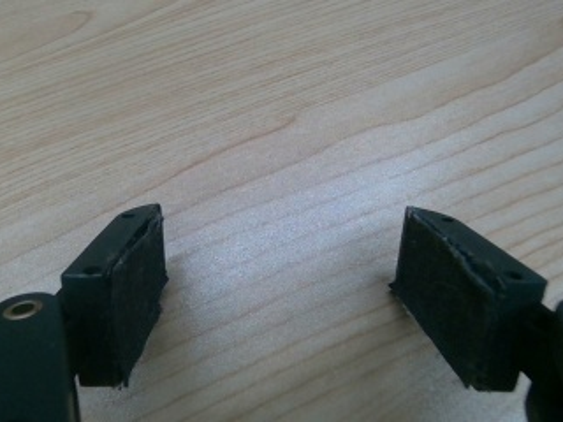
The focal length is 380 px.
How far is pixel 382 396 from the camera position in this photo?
0.13m

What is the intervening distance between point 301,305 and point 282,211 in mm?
38

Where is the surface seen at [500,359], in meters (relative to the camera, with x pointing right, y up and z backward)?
(0.041, -0.028, -0.076)

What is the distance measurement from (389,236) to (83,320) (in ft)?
0.40

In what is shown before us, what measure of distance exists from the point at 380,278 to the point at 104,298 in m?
0.11

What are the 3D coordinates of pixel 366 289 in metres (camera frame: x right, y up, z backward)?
(0.032, -0.030, -0.148)

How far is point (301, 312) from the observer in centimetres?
14.1

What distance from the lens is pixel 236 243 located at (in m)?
0.15

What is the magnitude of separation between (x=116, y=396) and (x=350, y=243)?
0.10 metres

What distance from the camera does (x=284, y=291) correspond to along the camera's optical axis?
0.14 meters

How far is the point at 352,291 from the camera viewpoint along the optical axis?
0.15 meters

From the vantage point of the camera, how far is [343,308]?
144mm

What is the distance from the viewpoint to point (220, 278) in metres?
0.14

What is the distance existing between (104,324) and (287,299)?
83mm

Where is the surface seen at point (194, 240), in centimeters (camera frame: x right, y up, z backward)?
(-3.4, -1.1, -14.5)

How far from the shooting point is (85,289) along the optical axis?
65mm

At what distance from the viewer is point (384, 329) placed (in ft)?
0.47
